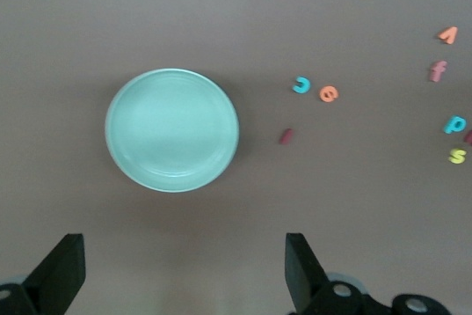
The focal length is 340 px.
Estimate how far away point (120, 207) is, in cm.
57.2
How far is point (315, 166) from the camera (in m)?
0.568
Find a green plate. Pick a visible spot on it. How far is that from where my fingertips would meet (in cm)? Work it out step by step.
Where the fingertips would meet: pixel (186, 241), depth ≈ 16.4 cm
Green plate: pixel (170, 121), depth ≈ 53.3 cm
Ahead = object depth - fingertip depth = 53.3 - 16.4 = 36.9 cm
Right of the fingertips ≈ -4.7 cm
Down from the fingertips ≈ -4.7 cm
Distance = sqrt(ahead^2 + right^2 + down^2) = sqrt(36.9^2 + (-4.7)^2 + (-4.7)^2) = 37.5 cm
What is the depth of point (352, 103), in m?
0.542
